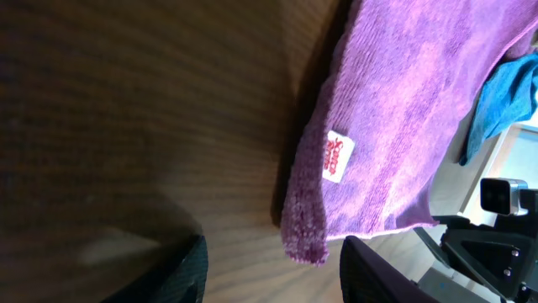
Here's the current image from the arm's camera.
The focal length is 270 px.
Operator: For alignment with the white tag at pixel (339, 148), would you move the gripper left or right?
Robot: right
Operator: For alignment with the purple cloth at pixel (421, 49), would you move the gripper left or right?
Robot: right
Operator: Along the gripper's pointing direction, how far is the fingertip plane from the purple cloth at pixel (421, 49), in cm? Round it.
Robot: 10 cm
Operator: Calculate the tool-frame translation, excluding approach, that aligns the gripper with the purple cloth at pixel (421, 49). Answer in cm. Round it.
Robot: right 9 cm and up 6 cm
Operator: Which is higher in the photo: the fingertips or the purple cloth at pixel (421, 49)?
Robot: the purple cloth at pixel (421, 49)
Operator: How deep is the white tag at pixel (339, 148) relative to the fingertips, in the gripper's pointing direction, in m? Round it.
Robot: 0.04 m
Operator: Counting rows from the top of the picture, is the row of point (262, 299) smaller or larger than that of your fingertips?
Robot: larger
